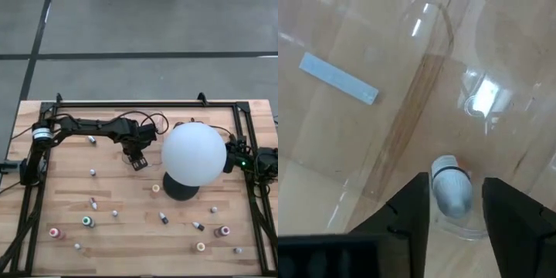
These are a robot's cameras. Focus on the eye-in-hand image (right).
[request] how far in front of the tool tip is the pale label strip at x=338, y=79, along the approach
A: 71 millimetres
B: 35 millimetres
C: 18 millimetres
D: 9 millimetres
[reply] B
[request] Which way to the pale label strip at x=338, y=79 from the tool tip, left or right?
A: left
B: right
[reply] A
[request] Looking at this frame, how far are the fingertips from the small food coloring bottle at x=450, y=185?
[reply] 7 millimetres.
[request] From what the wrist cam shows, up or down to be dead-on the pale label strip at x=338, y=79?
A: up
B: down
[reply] A
